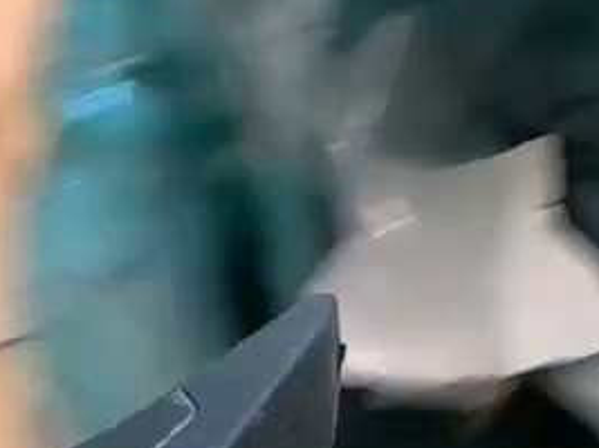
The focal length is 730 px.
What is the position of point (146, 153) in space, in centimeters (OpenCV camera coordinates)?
(-3.9, -1.9, 20.2)

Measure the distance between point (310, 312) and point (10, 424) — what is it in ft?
1.25

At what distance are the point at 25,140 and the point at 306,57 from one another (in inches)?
12.49

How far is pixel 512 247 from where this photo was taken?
243mm

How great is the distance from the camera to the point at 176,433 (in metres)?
0.07

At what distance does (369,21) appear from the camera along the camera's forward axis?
0.22 meters

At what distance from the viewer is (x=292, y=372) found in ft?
0.26

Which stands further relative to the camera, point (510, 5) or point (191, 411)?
point (510, 5)

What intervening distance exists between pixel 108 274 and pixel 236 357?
0.374 ft

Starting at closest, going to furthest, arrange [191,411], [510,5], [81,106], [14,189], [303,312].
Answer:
[191,411], [303,312], [81,106], [510,5], [14,189]

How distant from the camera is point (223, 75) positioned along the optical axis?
21.1cm

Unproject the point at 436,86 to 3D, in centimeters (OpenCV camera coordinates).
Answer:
(4.6, -4.6, 24.0)

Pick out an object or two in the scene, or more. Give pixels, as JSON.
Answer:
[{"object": "white paper scrap", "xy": [467, 281]}]

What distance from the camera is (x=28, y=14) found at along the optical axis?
516mm

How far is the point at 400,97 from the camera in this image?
9.48 inches

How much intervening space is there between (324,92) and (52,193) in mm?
86

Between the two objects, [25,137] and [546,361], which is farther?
[25,137]

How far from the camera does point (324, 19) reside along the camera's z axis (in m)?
0.21
